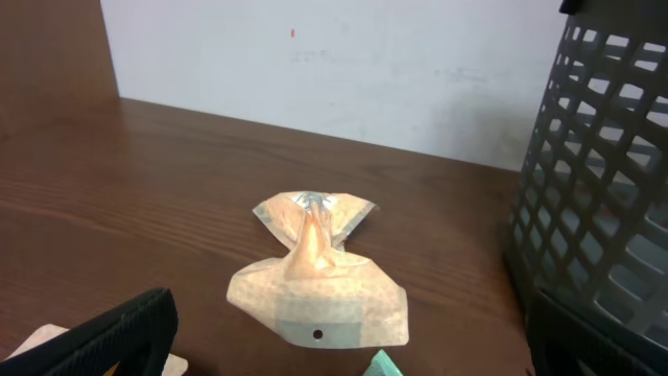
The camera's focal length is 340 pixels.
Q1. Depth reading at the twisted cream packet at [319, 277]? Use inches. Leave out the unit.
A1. 10.7

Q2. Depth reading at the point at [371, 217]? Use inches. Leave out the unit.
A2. 16.6

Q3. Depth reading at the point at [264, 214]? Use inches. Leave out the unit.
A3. 14.8

